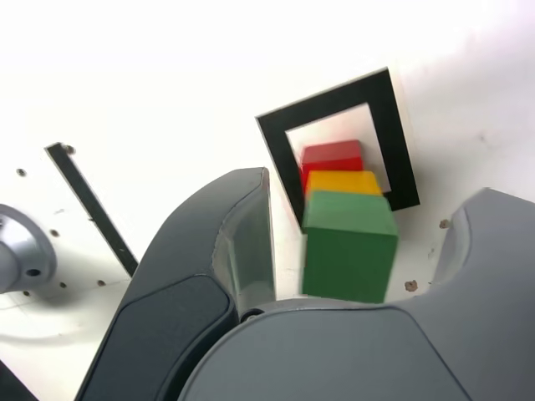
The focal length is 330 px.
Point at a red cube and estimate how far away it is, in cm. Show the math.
Location: (337, 156)
Endpoints: (301, 169), (361, 159)
Size in the image = √((361 − 301)² + (169 − 159)²) = 61 px
Actual size ≈ 3.9 cm
Distance from the camera = focal length × actual size ÷ size in the image = 330 × 3.9 ÷ 61 = 21.1 cm
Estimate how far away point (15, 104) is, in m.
0.276
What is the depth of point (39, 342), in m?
0.419
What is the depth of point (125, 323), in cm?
6.6
